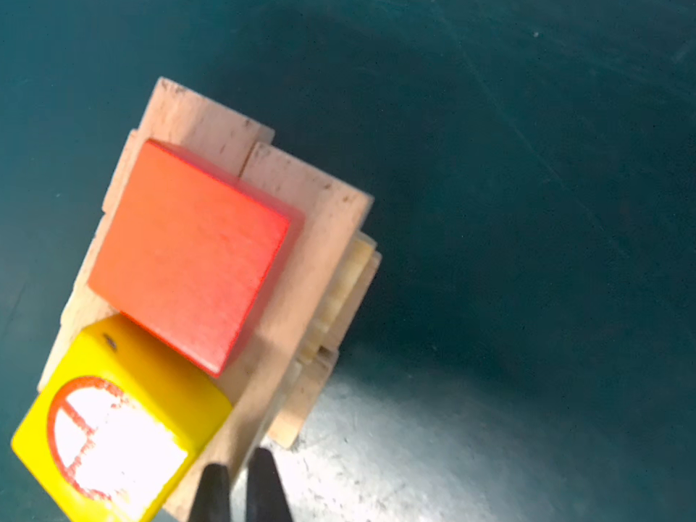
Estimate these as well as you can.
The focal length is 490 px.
In the real scene, the spot at pixel (360, 323) and the spot at pixel (383, 87) are separated by 2.3 in, point to point.
Looking through the camera, the spot at pixel (166, 376) is about 3.4 in away.
The depth at the spot at pixel (383, 87) is 5.2 in.
